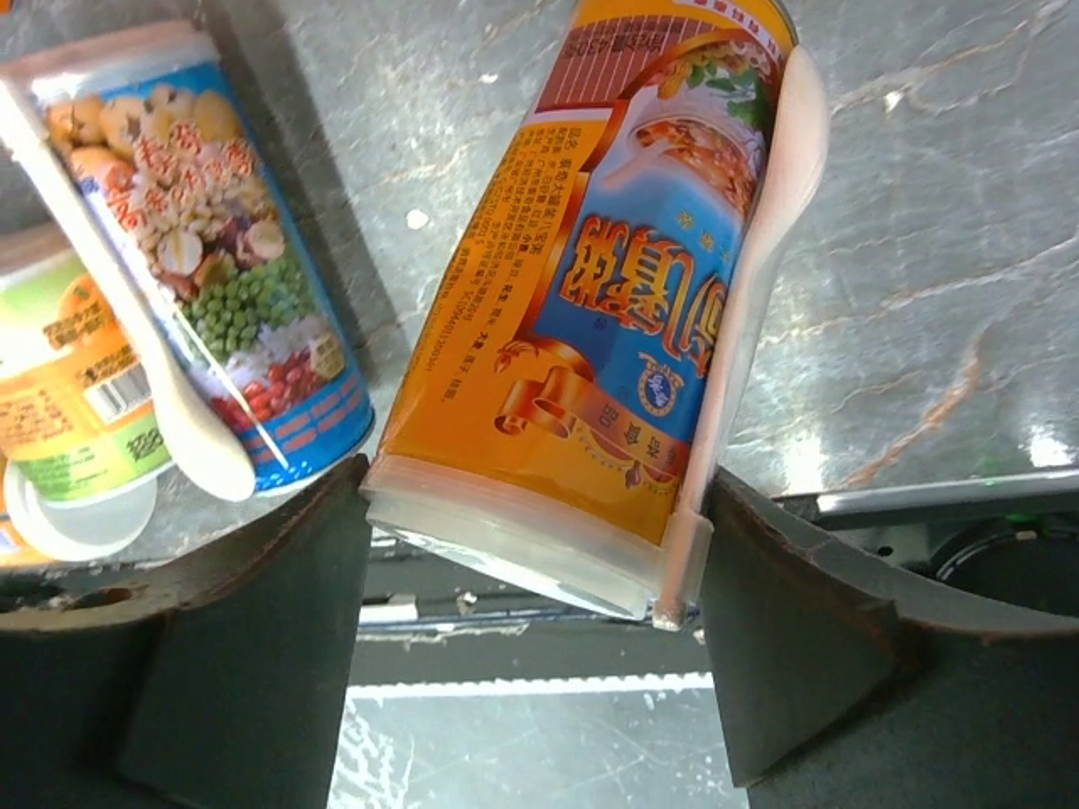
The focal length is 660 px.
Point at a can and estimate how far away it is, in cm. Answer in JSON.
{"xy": [536, 442], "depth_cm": 11.0}
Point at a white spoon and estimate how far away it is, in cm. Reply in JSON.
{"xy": [799, 139], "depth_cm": 13.8}
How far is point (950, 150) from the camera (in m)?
0.200
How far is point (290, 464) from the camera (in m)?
0.228
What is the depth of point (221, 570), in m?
0.086
